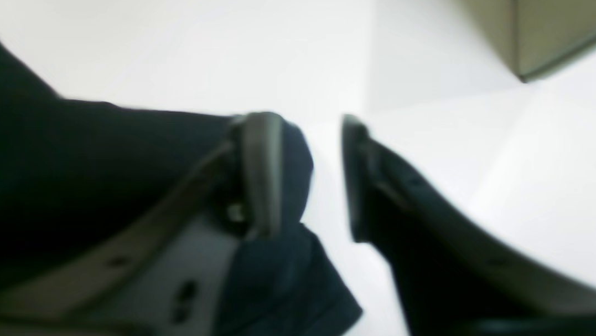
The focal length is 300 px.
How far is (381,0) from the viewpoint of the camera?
0.29m

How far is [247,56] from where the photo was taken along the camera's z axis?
0.25 meters

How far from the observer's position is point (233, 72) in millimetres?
247

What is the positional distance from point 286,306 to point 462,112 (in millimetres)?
230

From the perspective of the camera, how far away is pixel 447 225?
0.07 metres

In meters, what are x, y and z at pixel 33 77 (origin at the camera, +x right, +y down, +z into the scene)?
(-0.187, -0.064, 0.217)

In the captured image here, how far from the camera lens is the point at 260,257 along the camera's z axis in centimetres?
19.1

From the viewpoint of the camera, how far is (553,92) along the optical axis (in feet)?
1.00

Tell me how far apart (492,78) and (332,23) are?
0.562 feet

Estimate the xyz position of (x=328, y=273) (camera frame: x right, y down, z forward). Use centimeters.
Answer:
(2.2, 7.5, 21.9)

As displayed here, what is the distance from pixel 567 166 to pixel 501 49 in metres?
0.13

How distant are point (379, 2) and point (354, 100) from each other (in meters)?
0.11

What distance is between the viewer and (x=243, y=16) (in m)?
0.26

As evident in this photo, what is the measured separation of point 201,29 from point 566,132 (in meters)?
0.36

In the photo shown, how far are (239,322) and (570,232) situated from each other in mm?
298

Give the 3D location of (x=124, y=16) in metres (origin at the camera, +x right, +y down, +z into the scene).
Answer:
(-0.138, -0.120, 0.241)

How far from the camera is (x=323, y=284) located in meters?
0.21

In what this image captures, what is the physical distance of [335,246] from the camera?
0.23 metres
